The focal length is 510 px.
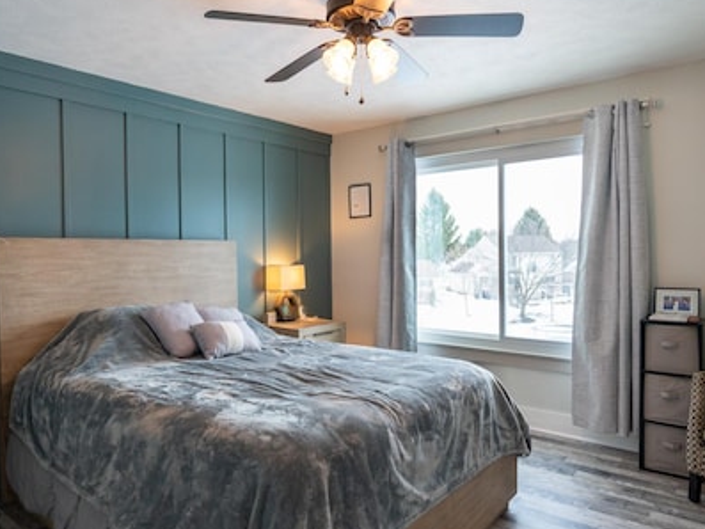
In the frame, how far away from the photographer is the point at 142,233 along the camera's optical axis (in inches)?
145

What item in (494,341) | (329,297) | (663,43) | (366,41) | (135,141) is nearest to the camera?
(366,41)

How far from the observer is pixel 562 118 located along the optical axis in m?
3.88

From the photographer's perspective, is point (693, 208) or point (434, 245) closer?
point (693, 208)

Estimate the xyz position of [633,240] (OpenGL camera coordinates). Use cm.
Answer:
(186, 16, -351)

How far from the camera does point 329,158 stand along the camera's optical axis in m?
5.24

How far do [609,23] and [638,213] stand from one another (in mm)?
1289

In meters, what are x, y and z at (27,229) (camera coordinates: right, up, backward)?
(-1.99, 0.21, -3.06)

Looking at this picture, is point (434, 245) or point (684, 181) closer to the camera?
point (684, 181)

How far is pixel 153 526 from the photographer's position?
1739 millimetres

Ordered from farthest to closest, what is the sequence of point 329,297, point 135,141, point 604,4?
1. point 329,297
2. point 135,141
3. point 604,4

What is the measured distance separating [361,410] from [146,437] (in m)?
0.81

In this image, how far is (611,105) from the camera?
361 centimetres

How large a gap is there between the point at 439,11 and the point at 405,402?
75.1 inches

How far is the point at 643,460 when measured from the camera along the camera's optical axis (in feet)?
11.0

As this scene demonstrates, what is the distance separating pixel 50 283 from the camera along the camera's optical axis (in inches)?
119

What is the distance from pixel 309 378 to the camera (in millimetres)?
2454

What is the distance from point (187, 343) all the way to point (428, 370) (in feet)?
4.72

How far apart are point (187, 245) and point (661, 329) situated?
3.27m

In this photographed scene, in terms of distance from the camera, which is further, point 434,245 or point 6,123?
point 434,245

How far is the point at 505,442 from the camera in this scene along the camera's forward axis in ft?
8.79

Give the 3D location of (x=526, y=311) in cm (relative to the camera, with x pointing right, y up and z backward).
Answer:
(139, -38, -419)

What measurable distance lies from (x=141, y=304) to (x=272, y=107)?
1.90 m
